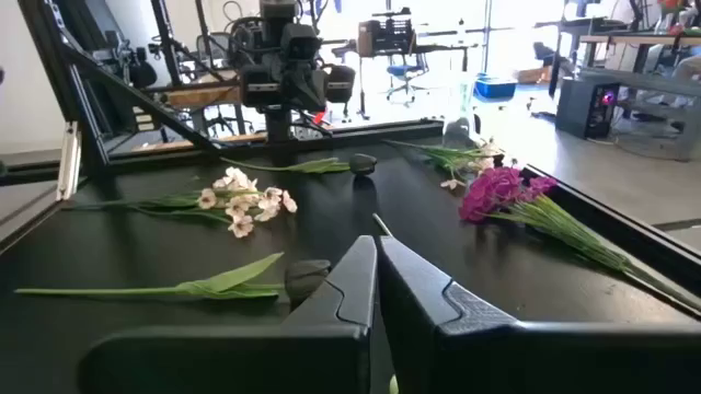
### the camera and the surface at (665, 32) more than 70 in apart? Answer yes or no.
Yes.

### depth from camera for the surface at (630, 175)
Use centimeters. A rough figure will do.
Around 250 cm.

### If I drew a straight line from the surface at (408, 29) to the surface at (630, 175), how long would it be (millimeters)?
Around 2530 mm.

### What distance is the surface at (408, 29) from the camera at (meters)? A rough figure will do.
Around 3.85 m.

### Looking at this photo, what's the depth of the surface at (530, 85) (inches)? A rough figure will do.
Around 195 in.

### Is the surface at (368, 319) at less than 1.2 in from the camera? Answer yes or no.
No.

